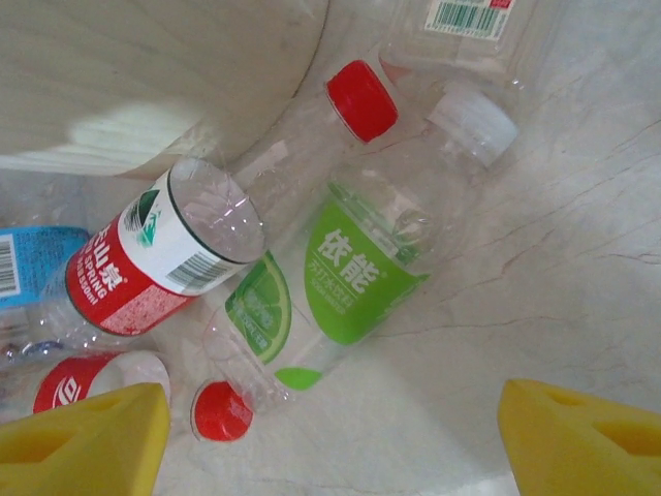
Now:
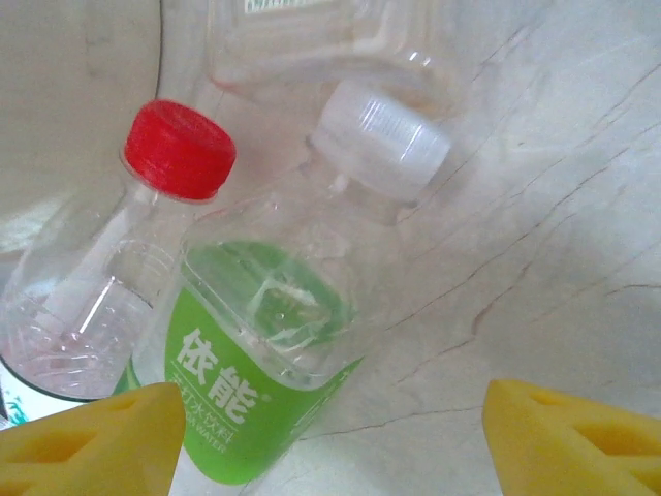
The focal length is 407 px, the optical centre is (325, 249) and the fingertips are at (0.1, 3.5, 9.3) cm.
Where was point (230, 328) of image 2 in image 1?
[365, 228]
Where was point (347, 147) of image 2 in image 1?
[457, 123]
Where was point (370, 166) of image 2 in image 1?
[470, 137]
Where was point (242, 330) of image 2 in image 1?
[373, 229]
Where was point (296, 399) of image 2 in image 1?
[399, 281]
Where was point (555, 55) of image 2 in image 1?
[597, 100]
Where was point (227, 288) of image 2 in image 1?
[369, 200]
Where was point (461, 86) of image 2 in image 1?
[533, 105]
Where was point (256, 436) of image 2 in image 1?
[368, 304]
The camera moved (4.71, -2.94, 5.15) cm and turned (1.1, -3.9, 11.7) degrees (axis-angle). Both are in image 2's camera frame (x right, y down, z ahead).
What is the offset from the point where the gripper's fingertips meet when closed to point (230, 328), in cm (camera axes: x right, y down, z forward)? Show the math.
In image 1: (365, 228)
Lens distortion: small
With the camera's turn undone = (365, 228) rotated by (-1.1, 3.9, -11.7) degrees = (389, 225)
Shift in x = 389 − 230 = 159 px
Pixels from centre = 389 − 325 = 64 px
Depth = (focal length × move right − pixels from centre × move ahead) ÷ shift = (407 × 4.71 − 64 × 5.15) ÷ 159 = (1916.97 − 329.6) ÷ 159 = 1587.37 ÷ 159 = 10.0 cm
Right of the camera = (x − centre x) × depth ÷ focal length = (230 − 325) × 10.0 ÷ 407 = -2.3 cm
Down from the camera = (y − centre y) × depth ÷ focal length = (328 − 249) × 10.0 ÷ 407 = 1.9 cm
Offset = (right, down, depth) − fingertips = (-2.3, 1.9, 10.0) − (0.1, 3.5, 9.3) = (-2.4, -1.6, 0.7) cm
Between the fingers? maybe
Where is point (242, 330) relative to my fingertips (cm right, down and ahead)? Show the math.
In image 1: (373, 229)
Lens distortion: small
With the camera's turn undone = (373, 229) rotated by (-1.1, 3.9, -11.7) degrees = (397, 224)
Shift in x = 397 − 242 = 155 px
Pixels from centre = 397 − 325 = 72 px
Depth = (focal length × move right − pixels from centre × move ahead) ÷ shift = (407 × 4.71 − 72 × 5.15) ÷ 155 = (1916.97 − 370.8) ÷ 155 = 1546.17 ÷ 155 = 10.0 cm
Right of the camera = (x − centre x) × depth ÷ focal length = (242 − 325) × 10.0 ÷ 407 = -2.0 cm
Down from the camera = (y − centre y) × depth ÷ focal length = (330 − 249) × 10.0 ÷ 407 = 2.0 cm
Offset = (right, down, depth) − fingertips = (-2.0, 2.0, 10.0) − (0.1, 3.5, 9.3) = (-2.1, -1.5, 0.7) cm
Between the fingers? maybe
